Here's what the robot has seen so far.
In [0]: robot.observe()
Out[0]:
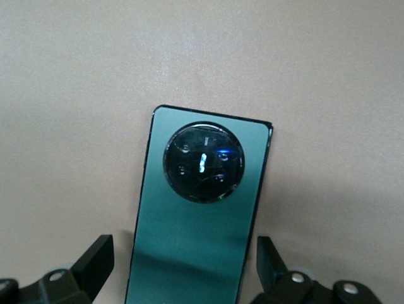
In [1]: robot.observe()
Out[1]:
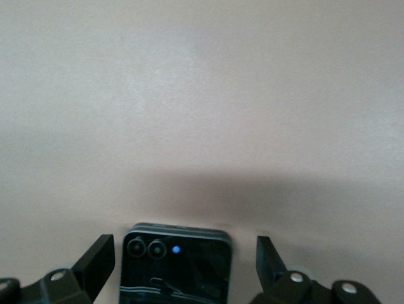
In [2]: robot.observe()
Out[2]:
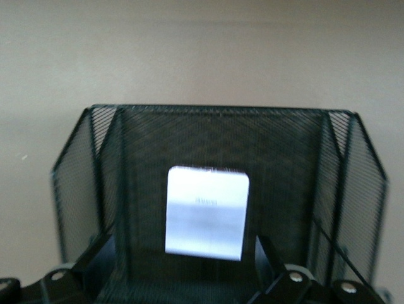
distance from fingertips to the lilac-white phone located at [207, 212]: 6.6 cm
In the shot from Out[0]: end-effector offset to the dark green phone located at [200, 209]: Right by 0.9 cm / up by 2.7 cm / back by 1.3 cm
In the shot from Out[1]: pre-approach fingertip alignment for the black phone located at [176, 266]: Left by 0.7 cm / down by 1.3 cm
